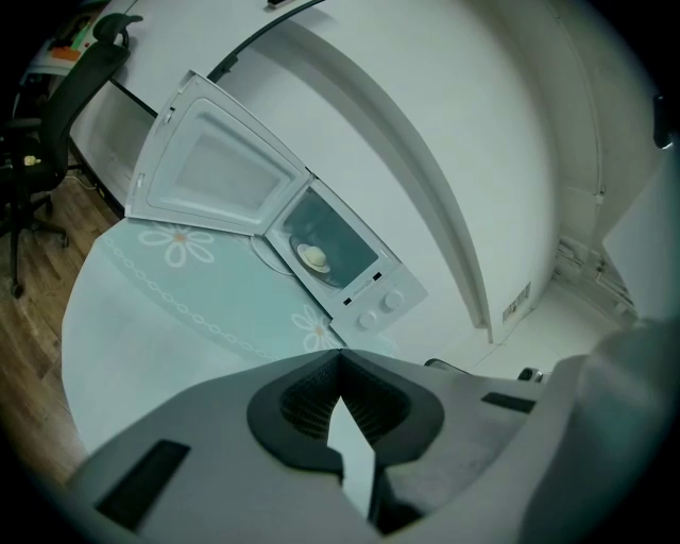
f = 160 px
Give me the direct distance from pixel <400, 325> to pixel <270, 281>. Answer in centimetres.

126.7 centimetres

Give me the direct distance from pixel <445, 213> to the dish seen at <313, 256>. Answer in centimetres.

91.3 centimetres

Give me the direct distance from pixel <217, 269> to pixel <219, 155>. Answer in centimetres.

21.4 centimetres

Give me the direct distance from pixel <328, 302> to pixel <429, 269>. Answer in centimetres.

93.4 centimetres

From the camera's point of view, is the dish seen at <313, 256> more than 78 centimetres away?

No

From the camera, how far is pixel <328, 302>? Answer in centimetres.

44.4 centimetres

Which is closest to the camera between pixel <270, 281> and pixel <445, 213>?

Pixel <270, 281>

